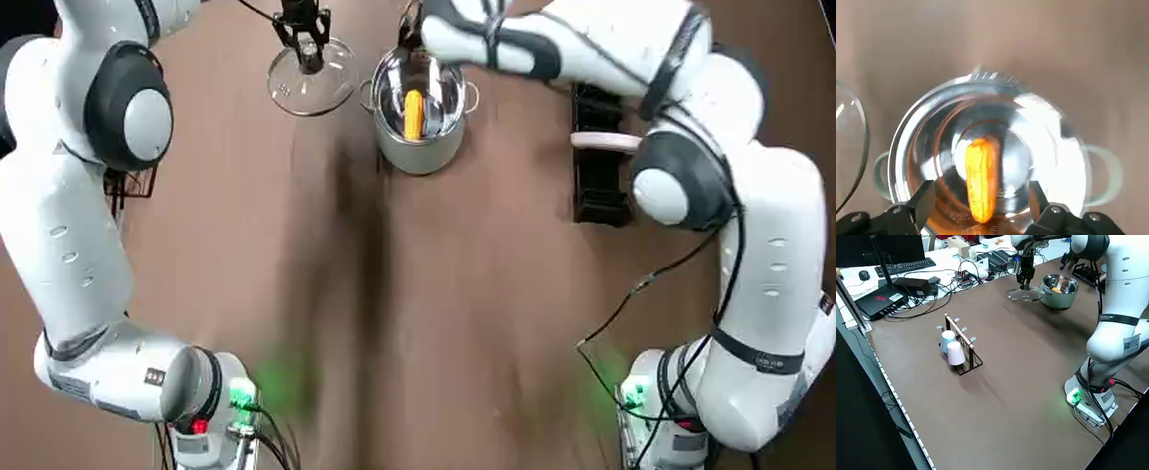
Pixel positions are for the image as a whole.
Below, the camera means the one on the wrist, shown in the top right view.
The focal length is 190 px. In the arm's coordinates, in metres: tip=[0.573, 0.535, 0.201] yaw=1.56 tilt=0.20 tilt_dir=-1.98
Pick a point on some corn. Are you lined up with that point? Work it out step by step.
Corn: pixel (981, 179)
Spot straight below the gripper: (1006, 146)
Offset right in the image: about -0.030 m
Offset up in the image: about -0.037 m
Image right, in the arm's axes = (cos(yaw), sin(yaw)) = (cos(1.56), sin(1.56)) = (0.011, 1.000)
Image up, in the arm's axes = (-sin(yaw), cos(yaw)) = (-1.000, 0.011)
Move = offset right * image right + offset up * image up = -0.030 * (0.011, 1.000) + (-0.037) * (-1.000, 0.011) = (0.037, -0.030) m
Goal = tip + move = (0.573, 0.535) + (0.037, -0.030) = (0.610, 0.505) m
Distance to move = sqrt(0.037^2 + (-0.030)^2) = 0.048 m
Lined up (within 0.02 m)? 0.048 >= 0.02, so no
